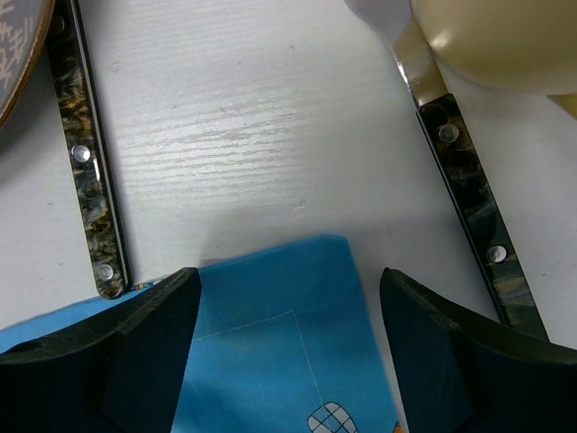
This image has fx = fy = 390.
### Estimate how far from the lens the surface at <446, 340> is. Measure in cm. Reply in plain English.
It's roughly 8.5 cm from the lens.

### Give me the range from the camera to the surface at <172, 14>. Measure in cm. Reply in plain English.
The camera is 14.1 cm from the surface at <172, 14>.

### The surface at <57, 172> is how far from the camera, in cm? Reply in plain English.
Somewhere near 15.3 cm.

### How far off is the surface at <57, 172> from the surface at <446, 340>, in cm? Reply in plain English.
Around 15.1 cm, point to point.

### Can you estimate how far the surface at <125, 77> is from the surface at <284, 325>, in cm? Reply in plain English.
My estimate is 11.3 cm.

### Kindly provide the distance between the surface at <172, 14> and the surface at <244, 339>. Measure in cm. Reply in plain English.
About 12.7 cm apart.

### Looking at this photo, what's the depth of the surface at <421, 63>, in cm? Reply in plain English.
I'd say 13.2 cm.

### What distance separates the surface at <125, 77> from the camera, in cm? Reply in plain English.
14.6 cm from the camera.

